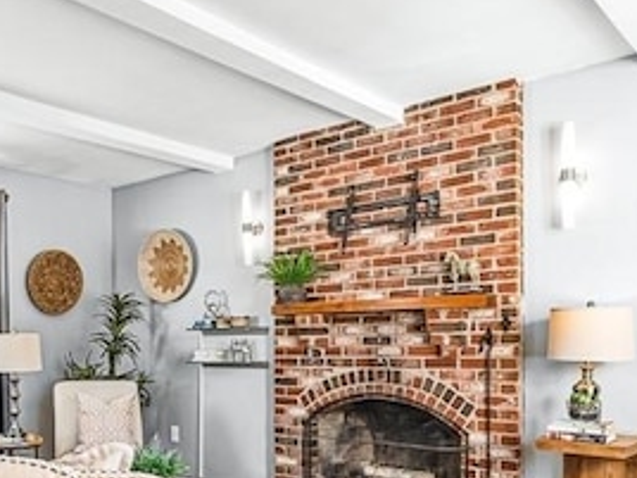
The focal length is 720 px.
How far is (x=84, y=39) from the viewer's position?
11.0 feet

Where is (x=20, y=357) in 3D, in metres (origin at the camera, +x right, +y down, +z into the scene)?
(-1.93, 0.76, 4.37)

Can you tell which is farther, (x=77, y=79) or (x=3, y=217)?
(x=3, y=217)

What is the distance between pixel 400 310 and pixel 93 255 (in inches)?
112

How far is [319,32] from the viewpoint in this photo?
3.51m

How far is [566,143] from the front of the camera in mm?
4180

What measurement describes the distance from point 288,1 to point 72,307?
11.5 feet

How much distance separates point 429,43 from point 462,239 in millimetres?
1169

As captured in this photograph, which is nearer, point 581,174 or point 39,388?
point 581,174

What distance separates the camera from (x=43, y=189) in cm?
567

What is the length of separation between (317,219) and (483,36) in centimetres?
166

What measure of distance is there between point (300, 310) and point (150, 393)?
5.81ft

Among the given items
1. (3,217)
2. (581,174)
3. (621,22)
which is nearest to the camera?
(621,22)

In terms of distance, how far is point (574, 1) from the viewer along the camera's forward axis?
344cm

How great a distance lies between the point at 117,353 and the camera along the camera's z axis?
5654 millimetres

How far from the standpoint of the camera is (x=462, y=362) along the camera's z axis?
4284mm

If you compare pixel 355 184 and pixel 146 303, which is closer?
pixel 355 184

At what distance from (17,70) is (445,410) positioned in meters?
3.01

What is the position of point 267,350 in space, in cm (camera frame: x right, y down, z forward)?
(-38, 80, 510)

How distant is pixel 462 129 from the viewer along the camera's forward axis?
14.7 ft

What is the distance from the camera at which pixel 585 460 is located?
3.59m

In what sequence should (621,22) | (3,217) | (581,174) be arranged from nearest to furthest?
(621,22), (581,174), (3,217)

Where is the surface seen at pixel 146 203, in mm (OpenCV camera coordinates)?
(-1454, -295, 5972)
